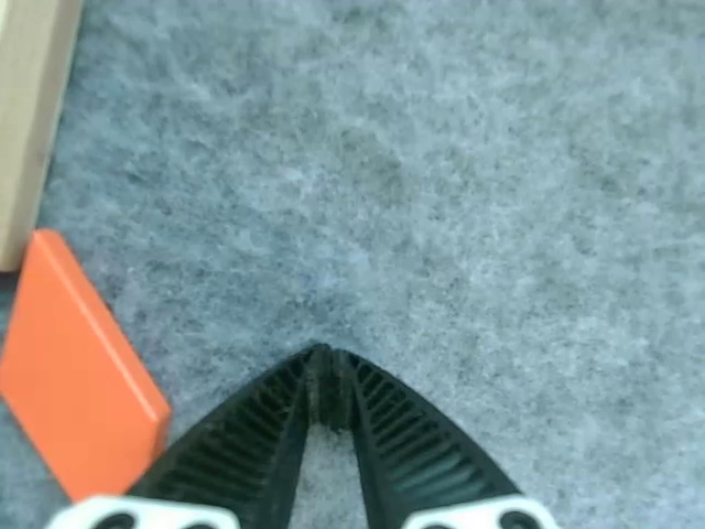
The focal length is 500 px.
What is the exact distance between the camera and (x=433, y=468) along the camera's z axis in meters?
0.09

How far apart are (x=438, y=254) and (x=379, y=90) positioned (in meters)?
0.05

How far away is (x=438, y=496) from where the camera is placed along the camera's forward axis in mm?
81

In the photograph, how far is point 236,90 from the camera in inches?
5.05

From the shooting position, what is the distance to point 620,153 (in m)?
0.14

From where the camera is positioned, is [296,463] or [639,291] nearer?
[296,463]

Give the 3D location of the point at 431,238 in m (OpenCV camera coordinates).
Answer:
(0.017, -0.007, 0.133)

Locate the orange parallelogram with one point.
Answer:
(72,380)

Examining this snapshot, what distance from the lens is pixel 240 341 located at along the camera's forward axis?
13.3 cm

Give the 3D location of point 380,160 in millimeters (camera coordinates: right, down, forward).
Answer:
(3, -28, 131)

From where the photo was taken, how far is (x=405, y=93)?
13.1cm

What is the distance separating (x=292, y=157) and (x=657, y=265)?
0.10m

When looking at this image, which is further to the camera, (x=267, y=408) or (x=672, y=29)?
(x=672, y=29)

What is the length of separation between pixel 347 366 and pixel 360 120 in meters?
0.06

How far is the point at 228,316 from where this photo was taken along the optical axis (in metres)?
0.13

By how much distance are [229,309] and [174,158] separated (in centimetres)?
4.2

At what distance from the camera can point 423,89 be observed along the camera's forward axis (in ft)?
0.43
